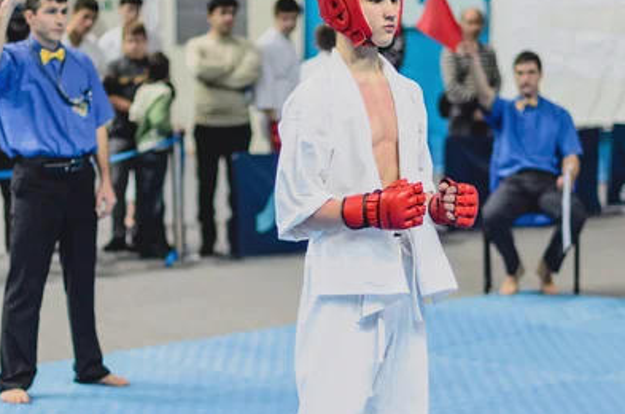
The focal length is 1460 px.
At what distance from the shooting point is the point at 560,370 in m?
7.12

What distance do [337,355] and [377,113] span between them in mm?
688

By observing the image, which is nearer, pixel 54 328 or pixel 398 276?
pixel 398 276

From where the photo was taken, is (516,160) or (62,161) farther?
(516,160)

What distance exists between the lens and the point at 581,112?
1659cm

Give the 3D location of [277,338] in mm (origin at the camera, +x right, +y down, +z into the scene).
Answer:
(-194, 726, 8081)

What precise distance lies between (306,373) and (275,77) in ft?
24.9

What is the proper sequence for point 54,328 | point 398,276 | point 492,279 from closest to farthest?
point 398,276
point 54,328
point 492,279

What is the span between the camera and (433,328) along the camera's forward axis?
8282mm

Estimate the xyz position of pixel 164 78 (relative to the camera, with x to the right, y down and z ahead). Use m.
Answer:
(-1.11, -0.96, 10.96)

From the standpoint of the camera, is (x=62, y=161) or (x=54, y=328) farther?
(x=54, y=328)

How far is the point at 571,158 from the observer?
30.0ft

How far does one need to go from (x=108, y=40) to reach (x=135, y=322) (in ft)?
12.7

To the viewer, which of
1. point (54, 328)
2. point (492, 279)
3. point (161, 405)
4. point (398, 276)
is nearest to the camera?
point (398, 276)

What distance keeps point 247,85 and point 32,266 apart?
4.86m

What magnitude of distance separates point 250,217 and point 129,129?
3.70ft

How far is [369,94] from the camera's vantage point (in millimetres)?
4132

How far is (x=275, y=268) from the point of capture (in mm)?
10582

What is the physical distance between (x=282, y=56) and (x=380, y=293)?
25.2 feet

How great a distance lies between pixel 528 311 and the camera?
8.77 metres

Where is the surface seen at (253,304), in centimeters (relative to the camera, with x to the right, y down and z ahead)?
(-37, 61, 913)

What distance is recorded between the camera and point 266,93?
11.4 metres

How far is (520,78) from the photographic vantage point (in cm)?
925
